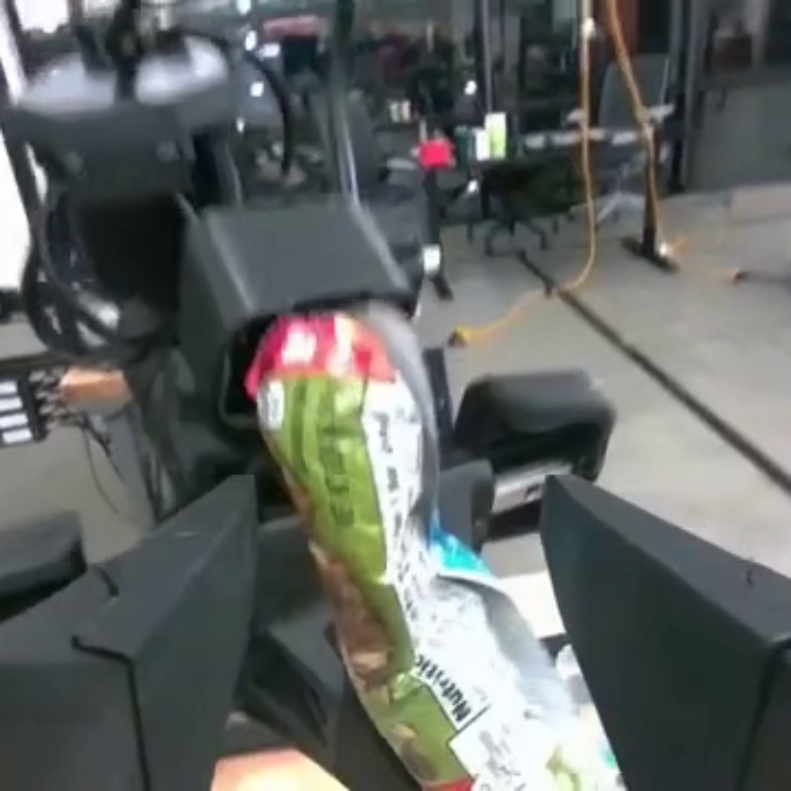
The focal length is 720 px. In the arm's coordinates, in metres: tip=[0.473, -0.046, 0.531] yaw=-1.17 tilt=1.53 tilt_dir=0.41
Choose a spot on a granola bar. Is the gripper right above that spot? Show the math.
Granola bar: pixel (363, 506)
Where the gripper would land: (439, 684)
Gap right in the picture ≈ -0.008 m
Gap up in the picture ≈ 0.010 m
Picture right, in the arm's axes = (cos(yaw), sin(yaw)) = (cos(-1.17), sin(-1.17)) = (0.390, -0.921)
Picture up, in the arm's axes = (-sin(yaw), cos(yaw)) = (0.921, 0.390)
Move = gap right * picture right + gap up * picture up = -0.008 * (0.390, -0.921) + 0.010 * (0.921, 0.390) = (0.006, 0.011) m
New position = tip + move = (0.473, -0.046) + (0.006, 0.011) = (0.479, -0.035) m
Length of the move = sqrt(0.006^2 + 0.011^2) = 0.013 m
Lined up (within 0.02 m)? 0.013 < 0.02, so yes
